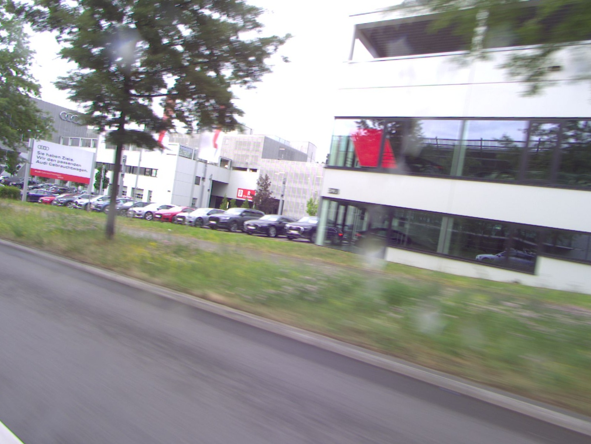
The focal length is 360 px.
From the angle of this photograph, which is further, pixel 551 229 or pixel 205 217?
pixel 205 217

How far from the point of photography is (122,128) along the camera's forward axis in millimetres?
10595

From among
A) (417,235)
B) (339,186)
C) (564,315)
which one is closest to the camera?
(564,315)

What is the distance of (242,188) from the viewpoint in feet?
259

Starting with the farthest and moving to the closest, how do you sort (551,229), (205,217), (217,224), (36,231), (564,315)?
(205,217) > (217,224) > (551,229) > (36,231) > (564,315)

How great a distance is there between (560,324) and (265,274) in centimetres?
508

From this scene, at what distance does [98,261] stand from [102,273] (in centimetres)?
95

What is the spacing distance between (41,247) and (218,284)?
5814 millimetres

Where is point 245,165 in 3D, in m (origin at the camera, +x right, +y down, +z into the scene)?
(-10.69, -11.60, 78.94)

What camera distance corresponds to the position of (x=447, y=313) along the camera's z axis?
18.2 feet

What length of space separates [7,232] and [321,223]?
12665 mm

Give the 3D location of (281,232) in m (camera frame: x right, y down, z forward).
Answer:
(-0.86, 0.67, 22.87)

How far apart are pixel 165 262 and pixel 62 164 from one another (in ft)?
127

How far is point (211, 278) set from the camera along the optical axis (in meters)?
7.29

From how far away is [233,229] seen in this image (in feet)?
79.2

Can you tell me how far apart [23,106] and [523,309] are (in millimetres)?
22741

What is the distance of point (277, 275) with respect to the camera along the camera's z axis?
7324 mm

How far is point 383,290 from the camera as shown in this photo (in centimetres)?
640

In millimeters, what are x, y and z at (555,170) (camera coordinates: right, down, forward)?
(9906, -1907, 13574)

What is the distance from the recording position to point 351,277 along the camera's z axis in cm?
826

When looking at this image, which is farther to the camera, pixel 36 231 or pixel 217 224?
pixel 217 224

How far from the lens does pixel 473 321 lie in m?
5.31
